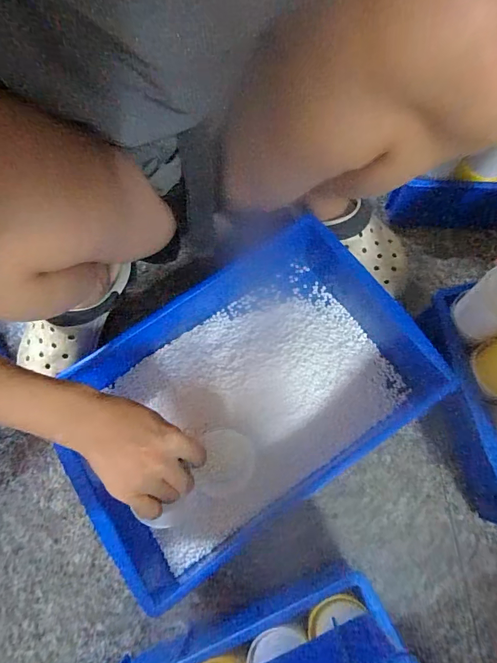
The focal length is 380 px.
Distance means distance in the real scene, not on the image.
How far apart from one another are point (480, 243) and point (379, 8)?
0.442 metres

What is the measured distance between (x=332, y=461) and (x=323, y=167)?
1.134 feet

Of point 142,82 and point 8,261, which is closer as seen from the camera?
point 8,261

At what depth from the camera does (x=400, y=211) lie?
59.9cm

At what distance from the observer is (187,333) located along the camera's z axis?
0.538m

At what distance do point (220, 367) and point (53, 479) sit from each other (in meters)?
0.272

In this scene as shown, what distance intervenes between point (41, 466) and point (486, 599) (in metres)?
0.586

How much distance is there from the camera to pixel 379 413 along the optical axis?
0.506 metres

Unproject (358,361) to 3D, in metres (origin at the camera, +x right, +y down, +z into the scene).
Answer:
(0.150, 0.041, 0.523)

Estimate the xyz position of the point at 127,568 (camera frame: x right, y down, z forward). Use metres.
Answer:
(-0.122, 0.239, 0.388)

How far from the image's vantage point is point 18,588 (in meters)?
0.487

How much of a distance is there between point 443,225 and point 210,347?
386mm

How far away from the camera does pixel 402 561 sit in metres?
0.473

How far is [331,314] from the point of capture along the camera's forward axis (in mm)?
552

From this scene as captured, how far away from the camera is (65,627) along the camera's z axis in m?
0.471

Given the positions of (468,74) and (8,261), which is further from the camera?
(8,261)

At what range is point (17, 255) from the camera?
0.203 metres

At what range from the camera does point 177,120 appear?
289 mm

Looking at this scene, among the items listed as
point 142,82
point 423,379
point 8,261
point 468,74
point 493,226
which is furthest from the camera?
point 493,226

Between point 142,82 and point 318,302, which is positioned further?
point 318,302

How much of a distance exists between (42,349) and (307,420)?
0.363 metres

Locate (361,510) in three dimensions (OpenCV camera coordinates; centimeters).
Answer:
(14.4, 22.8, 48.9)

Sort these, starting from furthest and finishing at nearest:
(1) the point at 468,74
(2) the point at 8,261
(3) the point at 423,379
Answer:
1. (3) the point at 423,379
2. (2) the point at 8,261
3. (1) the point at 468,74
